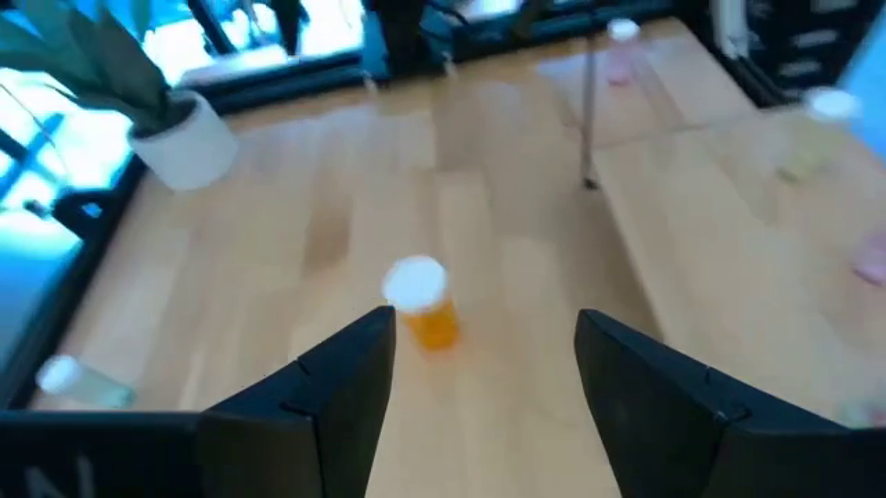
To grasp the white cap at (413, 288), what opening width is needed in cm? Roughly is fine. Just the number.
4
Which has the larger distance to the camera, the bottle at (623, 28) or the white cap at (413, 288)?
bottle
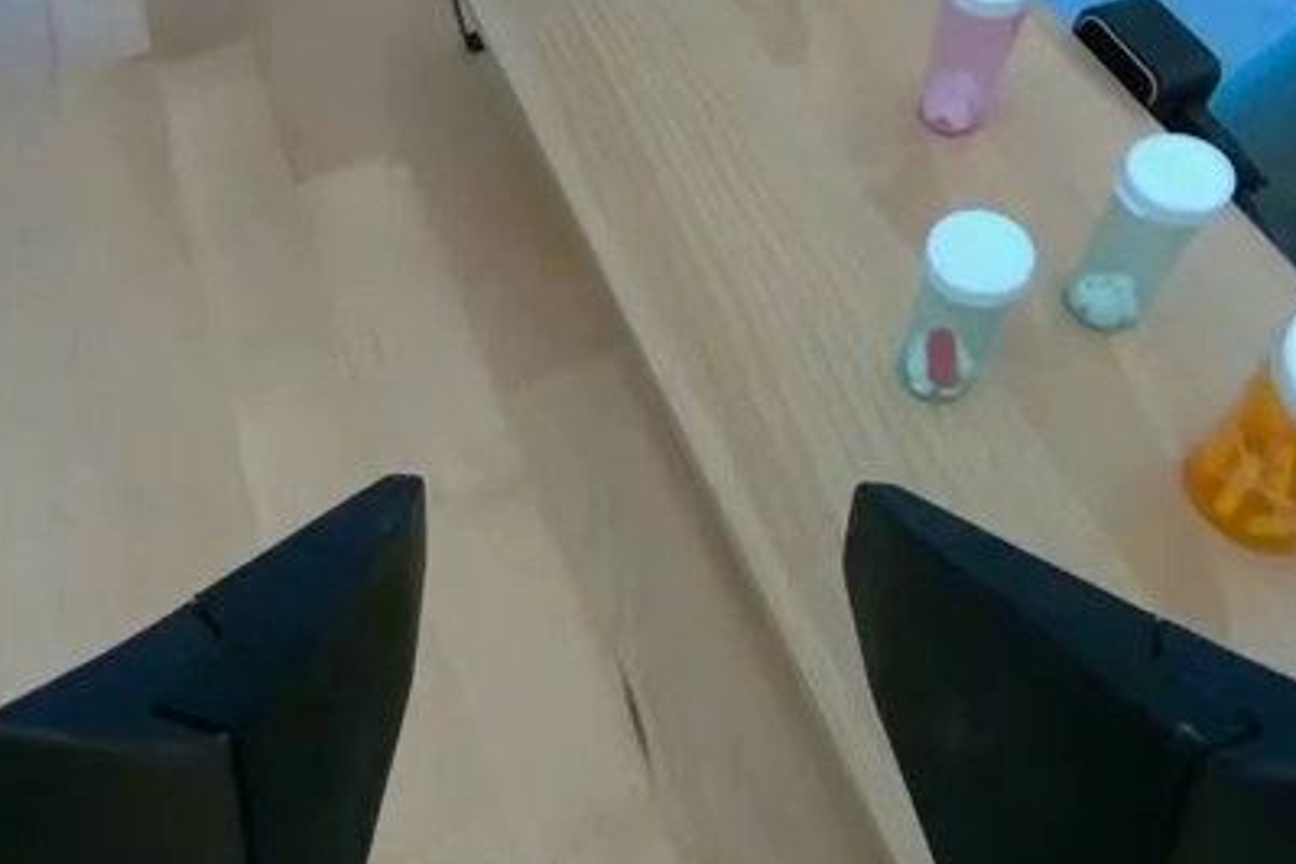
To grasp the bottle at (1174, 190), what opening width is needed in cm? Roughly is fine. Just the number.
2
